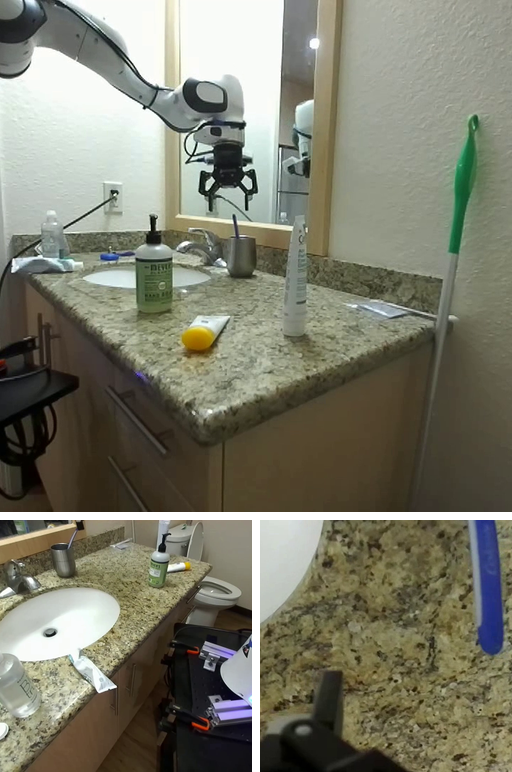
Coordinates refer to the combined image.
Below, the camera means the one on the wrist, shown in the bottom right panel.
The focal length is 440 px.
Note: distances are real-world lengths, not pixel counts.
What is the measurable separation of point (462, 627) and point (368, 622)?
0.076 metres

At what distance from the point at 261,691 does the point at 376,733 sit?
0.355 ft

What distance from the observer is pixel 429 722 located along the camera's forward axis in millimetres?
404

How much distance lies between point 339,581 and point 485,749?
0.218 m

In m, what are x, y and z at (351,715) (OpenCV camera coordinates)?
(-0.031, 0.061, 0.394)

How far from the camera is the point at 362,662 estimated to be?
36.7cm

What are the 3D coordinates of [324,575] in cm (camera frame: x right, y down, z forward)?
(-4.5, -5.2, 32.7)

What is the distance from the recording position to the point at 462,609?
347 mm

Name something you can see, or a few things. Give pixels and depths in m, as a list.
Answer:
- toothbrush [485, 551]: 0.168 m

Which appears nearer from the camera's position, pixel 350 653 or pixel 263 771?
pixel 263 771

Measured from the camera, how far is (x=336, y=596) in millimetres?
336

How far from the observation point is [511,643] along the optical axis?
367mm

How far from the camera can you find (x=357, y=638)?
355 mm

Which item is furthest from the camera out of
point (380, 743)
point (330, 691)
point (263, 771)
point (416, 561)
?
point (380, 743)

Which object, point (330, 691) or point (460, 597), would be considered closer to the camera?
point (330, 691)

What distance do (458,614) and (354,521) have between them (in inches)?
4.27

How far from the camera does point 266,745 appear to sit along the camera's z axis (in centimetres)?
11.6

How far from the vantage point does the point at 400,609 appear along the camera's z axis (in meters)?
0.344
